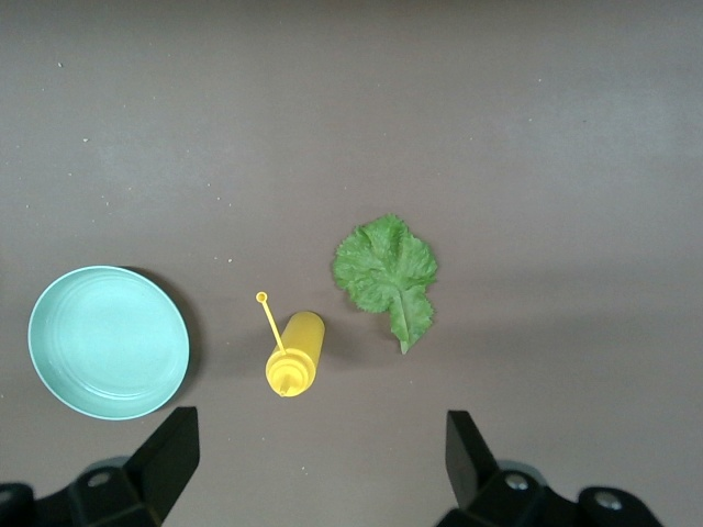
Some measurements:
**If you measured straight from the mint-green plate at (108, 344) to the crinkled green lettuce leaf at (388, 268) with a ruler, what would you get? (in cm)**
37.2 cm.

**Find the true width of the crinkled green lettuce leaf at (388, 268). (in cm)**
14.7 cm.

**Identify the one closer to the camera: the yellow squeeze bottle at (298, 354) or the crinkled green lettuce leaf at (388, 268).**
The yellow squeeze bottle.

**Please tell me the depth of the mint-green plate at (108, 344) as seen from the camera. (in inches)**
21.4 in.

